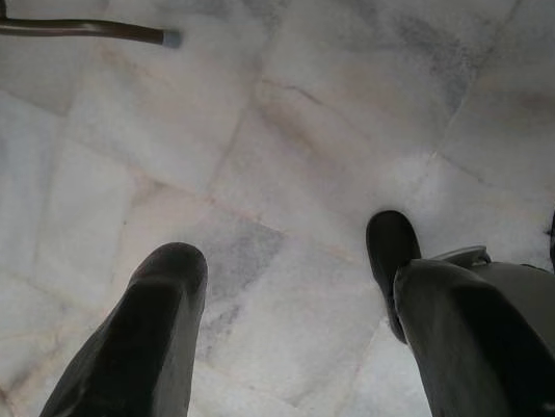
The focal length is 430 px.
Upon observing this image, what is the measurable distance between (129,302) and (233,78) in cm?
63.2

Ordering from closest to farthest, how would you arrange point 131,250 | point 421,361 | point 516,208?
point 421,361 → point 516,208 → point 131,250

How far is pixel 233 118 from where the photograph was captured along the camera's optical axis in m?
0.661

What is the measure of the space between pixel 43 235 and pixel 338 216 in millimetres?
512

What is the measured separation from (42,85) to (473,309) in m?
0.812

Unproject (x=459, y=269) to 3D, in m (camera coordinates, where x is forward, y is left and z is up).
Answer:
(0.088, -0.037, -0.013)

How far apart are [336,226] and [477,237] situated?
0.661 ft

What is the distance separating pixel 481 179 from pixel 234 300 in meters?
0.410

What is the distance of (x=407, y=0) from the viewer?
24.63 inches

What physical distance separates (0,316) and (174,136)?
469 mm

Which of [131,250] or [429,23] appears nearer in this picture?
[429,23]

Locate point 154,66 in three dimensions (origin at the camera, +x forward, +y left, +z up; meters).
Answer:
(0.679, 0.198, 0.228)

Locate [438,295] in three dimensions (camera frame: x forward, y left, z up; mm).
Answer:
(83, -31, -17)

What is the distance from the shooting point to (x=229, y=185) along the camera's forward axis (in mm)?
666

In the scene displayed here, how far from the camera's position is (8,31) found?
0.549 metres

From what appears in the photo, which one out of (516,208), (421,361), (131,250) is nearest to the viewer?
(421,361)

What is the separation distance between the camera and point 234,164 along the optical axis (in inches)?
26.10

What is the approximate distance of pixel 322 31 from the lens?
2.111ft

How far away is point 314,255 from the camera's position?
64.9 cm

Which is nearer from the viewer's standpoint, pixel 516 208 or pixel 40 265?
pixel 516 208

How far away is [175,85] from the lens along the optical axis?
67.5 cm

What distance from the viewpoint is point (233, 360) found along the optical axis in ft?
2.219

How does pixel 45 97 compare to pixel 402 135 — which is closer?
pixel 402 135
